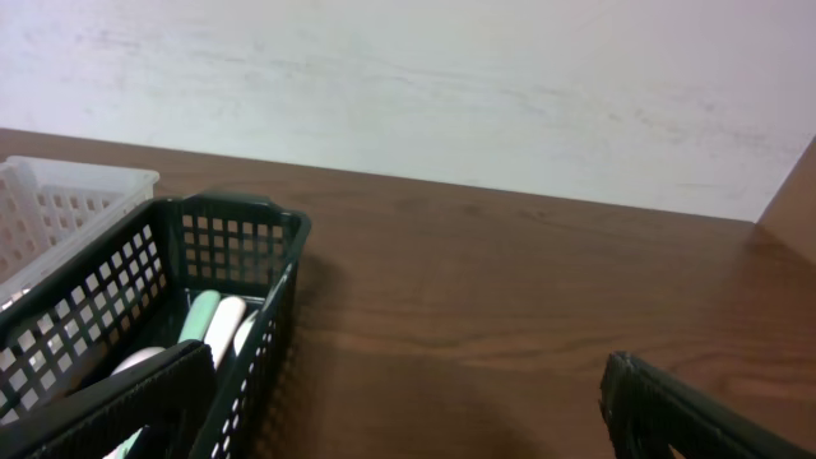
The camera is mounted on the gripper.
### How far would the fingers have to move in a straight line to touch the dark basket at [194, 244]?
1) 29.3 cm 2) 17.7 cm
1

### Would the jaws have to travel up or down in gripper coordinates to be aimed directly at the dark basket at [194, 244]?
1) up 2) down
2

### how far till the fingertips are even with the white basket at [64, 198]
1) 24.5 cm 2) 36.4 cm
1

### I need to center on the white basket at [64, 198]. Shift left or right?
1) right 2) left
2

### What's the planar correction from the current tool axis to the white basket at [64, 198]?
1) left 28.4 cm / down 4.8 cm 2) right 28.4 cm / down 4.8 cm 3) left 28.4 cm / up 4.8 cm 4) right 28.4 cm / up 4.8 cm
1

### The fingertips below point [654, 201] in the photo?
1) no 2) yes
2

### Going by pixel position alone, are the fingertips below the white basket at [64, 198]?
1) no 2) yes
2

